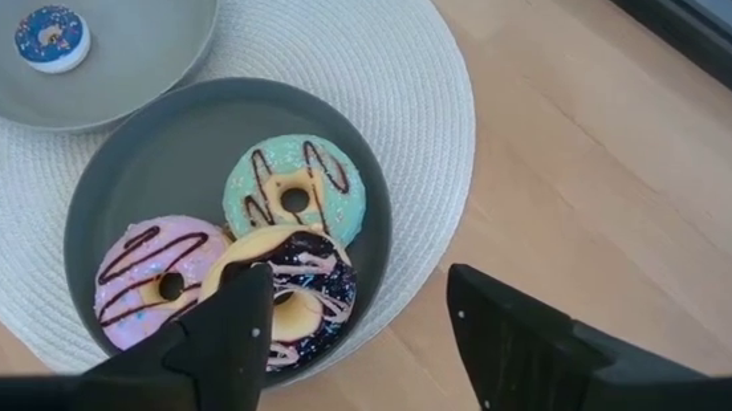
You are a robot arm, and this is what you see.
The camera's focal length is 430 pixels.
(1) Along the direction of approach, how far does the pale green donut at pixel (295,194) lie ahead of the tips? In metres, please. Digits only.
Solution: 0.148
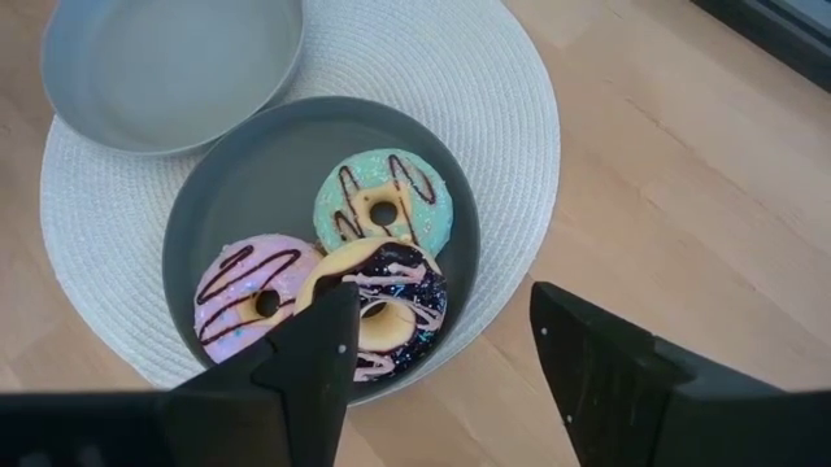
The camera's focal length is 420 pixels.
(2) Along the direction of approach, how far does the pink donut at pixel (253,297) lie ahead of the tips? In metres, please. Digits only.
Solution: 0.114
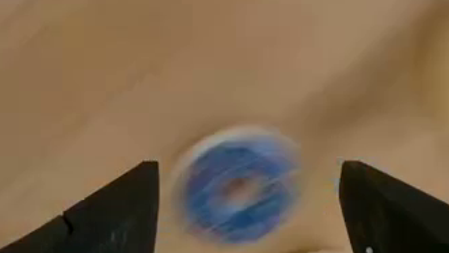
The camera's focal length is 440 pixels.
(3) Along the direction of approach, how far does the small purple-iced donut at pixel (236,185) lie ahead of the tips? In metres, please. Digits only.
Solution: 0.069
